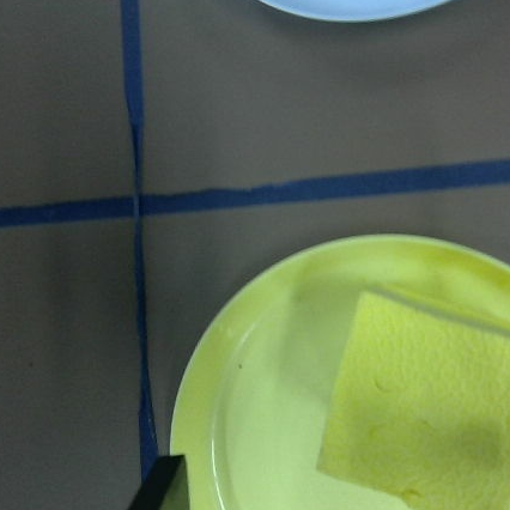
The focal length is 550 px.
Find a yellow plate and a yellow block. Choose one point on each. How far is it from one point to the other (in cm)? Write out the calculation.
Yellow plate: at (237, 420), depth ≈ 25.4 cm
Yellow block: at (438, 411), depth ≈ 17.5 cm
Difference across the image ≈ 7.9 cm
Depth difference = 25.4 - 17.5 = 7.9 cm
Distance = √(difference across the image² + depth difference²) = √(7.9² + 7.9²) = 11.2 cm
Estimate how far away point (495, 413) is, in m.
0.170
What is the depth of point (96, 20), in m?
0.277
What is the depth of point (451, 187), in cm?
23.5
